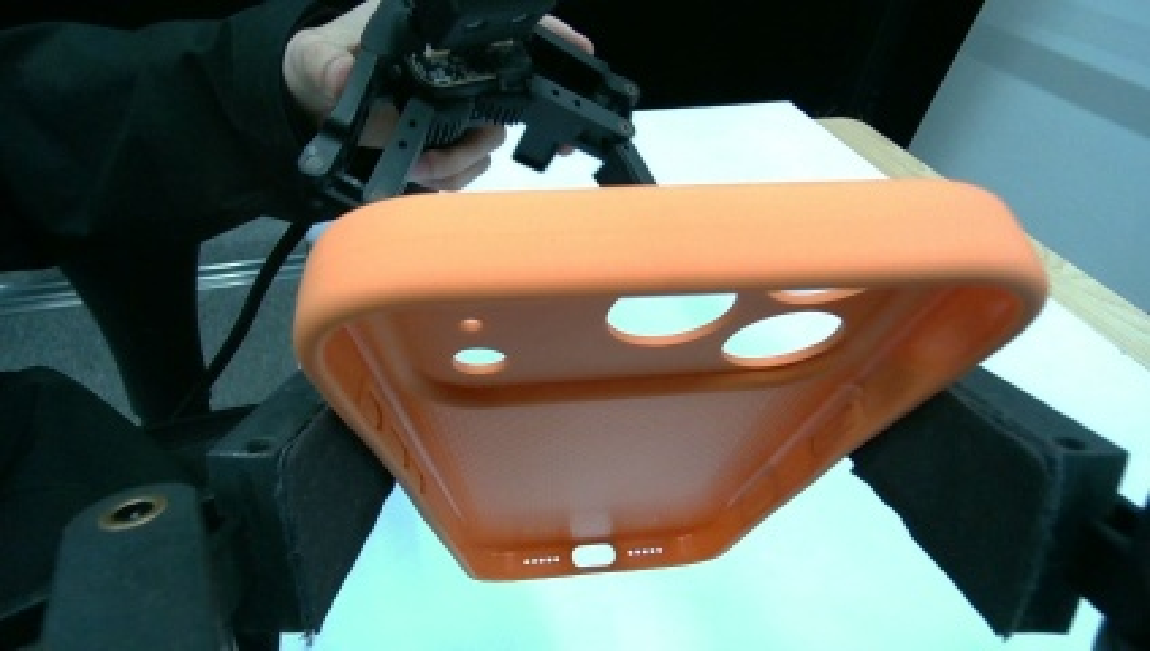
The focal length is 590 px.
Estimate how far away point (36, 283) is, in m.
1.300
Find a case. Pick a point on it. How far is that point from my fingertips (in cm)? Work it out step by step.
Where the fingertips would meet: at (620, 370), depth ≈ 11.2 cm
Case: at (652, 408), depth ≈ 8.3 cm
Forward = object depth - fingertip depth = 8.3 - 11.2 = -2.9 cm
Right of the fingertips ≈ 0.2 cm
Down from the fingertips ≈ 0.3 cm
Straight-line distance = √(forward² + right² + down²) = √((-2.9)² + 0.2² + 0.3²) = 2.9 cm
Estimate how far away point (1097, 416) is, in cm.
33.3
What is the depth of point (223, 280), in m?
1.423
